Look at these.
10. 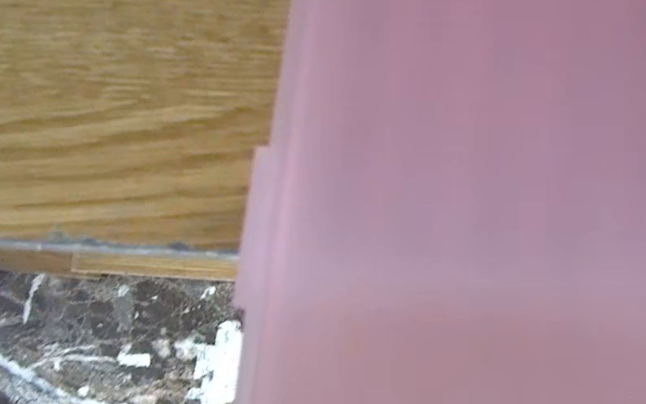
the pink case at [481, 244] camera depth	8.2 centimetres
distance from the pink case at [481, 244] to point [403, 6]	4.2 centimetres
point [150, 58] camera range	13.1 centimetres
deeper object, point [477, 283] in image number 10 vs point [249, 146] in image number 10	Point [249, 146] in image number 10
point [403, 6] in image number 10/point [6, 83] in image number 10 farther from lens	Point [6, 83] in image number 10
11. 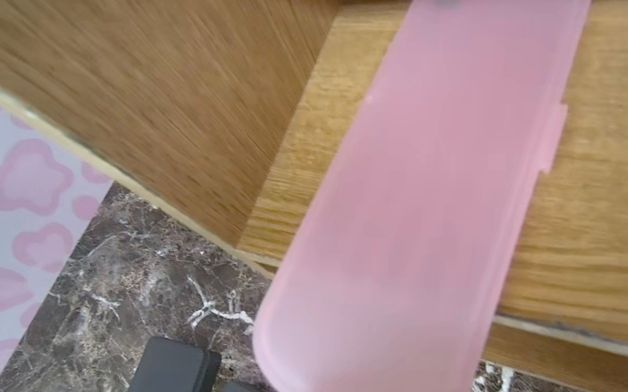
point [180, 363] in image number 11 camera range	32.2 centimetres
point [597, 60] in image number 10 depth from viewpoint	8.4 centimetres
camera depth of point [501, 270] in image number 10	8.0 centimetres
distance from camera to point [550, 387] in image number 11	21.8 centimetres
